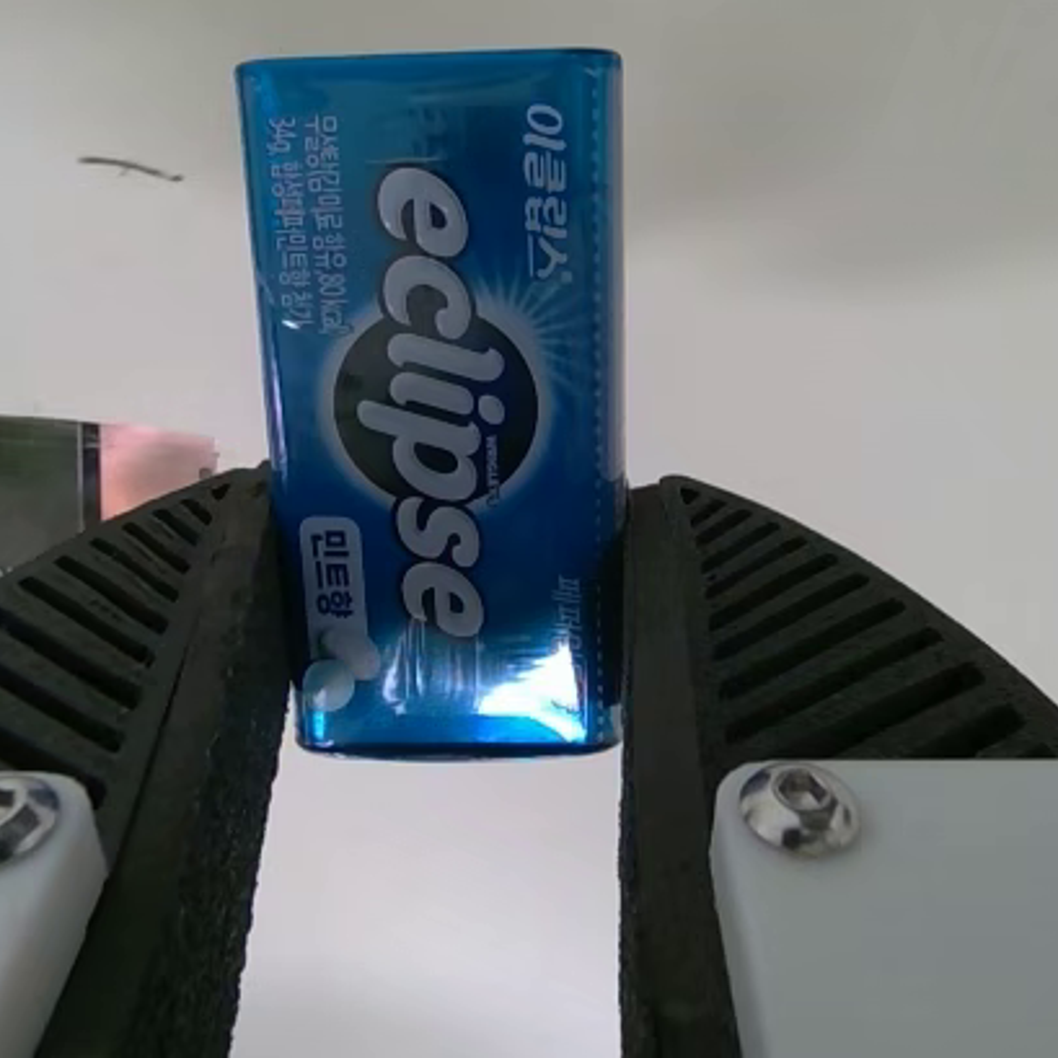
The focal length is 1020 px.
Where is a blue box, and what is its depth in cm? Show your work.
Position in the image: (435, 192)
Endpoints: (428, 56), (450, 754)
Apparent span = √((450 - 428)² + (754 - 56)²) = 698 px
Actual span ≈ 7.1 cm
Distance = focal length × actual span / apparent span = 1020 × 7.1 / 698 = 10.4 cm
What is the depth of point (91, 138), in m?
0.212
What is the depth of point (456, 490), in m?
0.104
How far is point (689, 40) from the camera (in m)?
0.195
